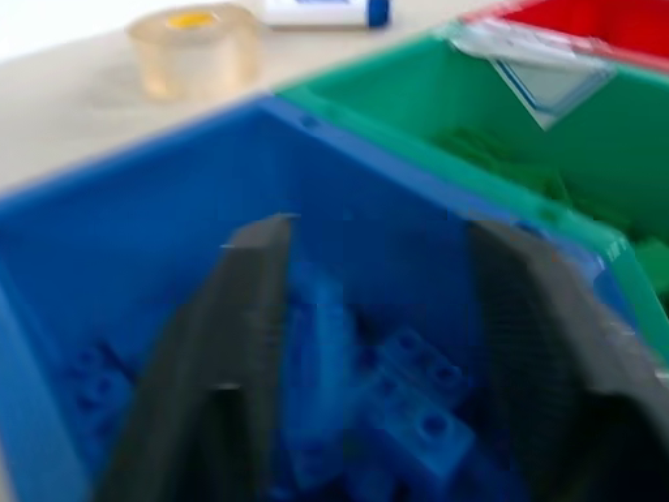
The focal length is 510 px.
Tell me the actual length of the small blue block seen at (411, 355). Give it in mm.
31

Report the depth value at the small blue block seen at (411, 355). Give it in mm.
168

